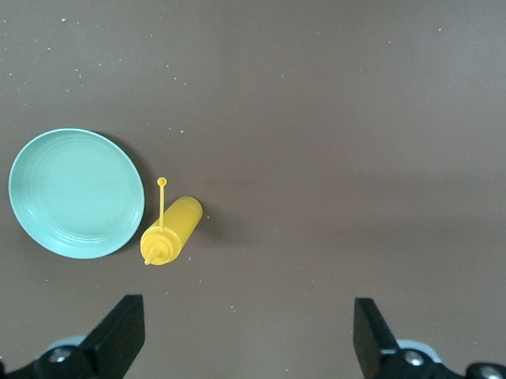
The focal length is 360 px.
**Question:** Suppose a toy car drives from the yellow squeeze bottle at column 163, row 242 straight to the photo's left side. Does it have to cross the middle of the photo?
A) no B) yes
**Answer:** A)

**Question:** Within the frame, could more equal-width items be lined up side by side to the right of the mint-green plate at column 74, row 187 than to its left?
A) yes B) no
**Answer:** A)

